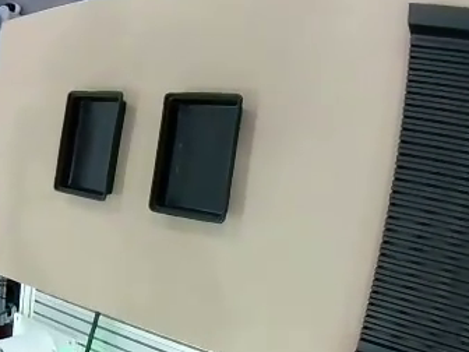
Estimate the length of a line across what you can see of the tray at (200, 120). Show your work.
Physical size ≈ 12.1 cm
Edges: (158, 148), (233, 159)
Size in the image = √((233 - 158)² + (159 - 148)²) = 76 px
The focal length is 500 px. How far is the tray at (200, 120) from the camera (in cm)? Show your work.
Depth = focal length × physical size / size in the image = 500 × 12.1 / 76 = 79.6 cm
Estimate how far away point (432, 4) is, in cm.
50.4
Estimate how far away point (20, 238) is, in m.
1.04
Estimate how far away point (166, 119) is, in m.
0.77
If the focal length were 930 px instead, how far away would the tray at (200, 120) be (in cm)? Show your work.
Depth = focal length × physical size / size in the image = 930 × 12.1 / 76 = 148.1 cm
